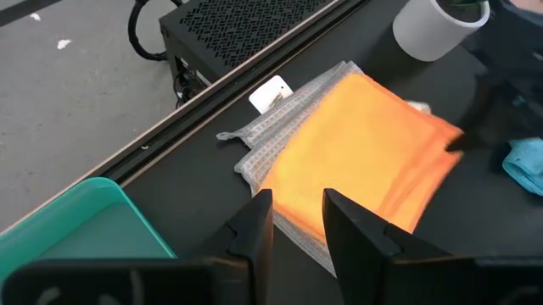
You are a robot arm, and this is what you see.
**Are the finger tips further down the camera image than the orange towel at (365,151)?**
Yes.

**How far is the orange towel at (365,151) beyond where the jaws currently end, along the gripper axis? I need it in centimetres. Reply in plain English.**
Counting only the direction the gripper points, the orange towel at (365,151) is ahead of the jaw tips by 19.8cm.

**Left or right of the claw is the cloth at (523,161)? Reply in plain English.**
To reach the cloth at (523,161), the hand has to go right.

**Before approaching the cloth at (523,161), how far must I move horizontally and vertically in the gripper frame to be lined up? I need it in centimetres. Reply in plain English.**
The in-plane displacement from the gripper axis to the cloth at (523,161) amounts to 32.4cm right and 7.8cm down.

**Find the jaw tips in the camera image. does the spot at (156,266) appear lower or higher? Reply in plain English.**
The spot at (156,266) is lower in the camera image.

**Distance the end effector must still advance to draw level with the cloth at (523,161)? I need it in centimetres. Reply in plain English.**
The approach depth from the fingertips to the cloth at (523,161) is about 24.5cm.

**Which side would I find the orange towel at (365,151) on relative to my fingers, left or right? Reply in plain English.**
With respect to the fingers, the orange towel at (365,151) is located on the right.

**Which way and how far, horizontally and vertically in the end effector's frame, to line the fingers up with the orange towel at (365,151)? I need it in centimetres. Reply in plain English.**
Aligning the claw with the orange towel at (365,151) in the tool frame takes 9.3cm right and 4.7cm down.

